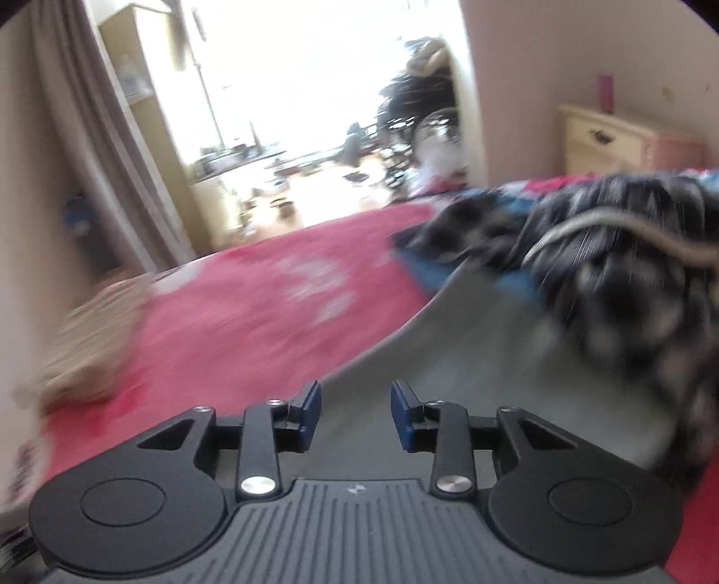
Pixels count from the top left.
### By how much does the camera's distance to the spot at (175,229) exceed its distance to the spot at (298,304)?
How much farther the spot at (175,229) is than the spot at (298,304) from the camera: 41.0 inches.

### Nearer to camera: the spot at (361,269), or the spot at (342,114)?
Looking at the spot at (361,269) and the spot at (342,114), the camera sits closer to the spot at (361,269).

### i need the depth for the spot at (325,437)
The distance from the camera to the spot at (325,437) comes out to 8.5 inches.

### Let me know how far beyond the spot at (381,325) the spot at (479,168) sits along the viewing direction.
The extra depth of the spot at (479,168) over the spot at (381,325) is 43.7 inches.

